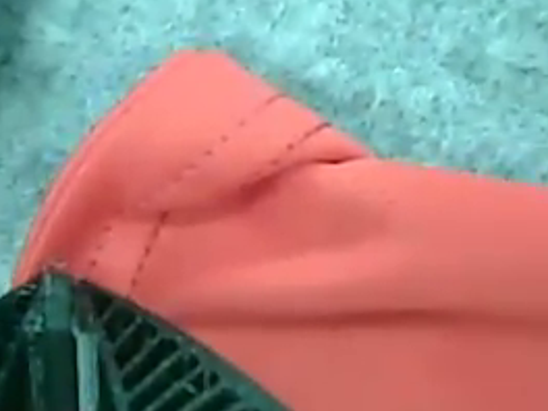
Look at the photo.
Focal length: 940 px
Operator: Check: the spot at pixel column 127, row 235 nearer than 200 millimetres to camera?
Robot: yes
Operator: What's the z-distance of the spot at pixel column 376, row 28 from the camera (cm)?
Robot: From where the picture was taken, the spot at pixel column 376, row 28 is about 13.1 centimetres away.
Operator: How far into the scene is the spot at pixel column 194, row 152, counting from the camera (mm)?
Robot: The estimated depth of the spot at pixel column 194, row 152 from the camera is 117 millimetres.
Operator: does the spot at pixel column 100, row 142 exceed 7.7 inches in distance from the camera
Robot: no
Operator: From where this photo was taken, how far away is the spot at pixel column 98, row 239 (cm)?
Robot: The camera sees the spot at pixel column 98, row 239 at a depth of 12.0 centimetres.
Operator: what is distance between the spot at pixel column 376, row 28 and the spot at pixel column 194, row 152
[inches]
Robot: In the real scene, the spot at pixel column 376, row 28 and the spot at pixel column 194, row 152 are separated by 1.3 inches, point to point.
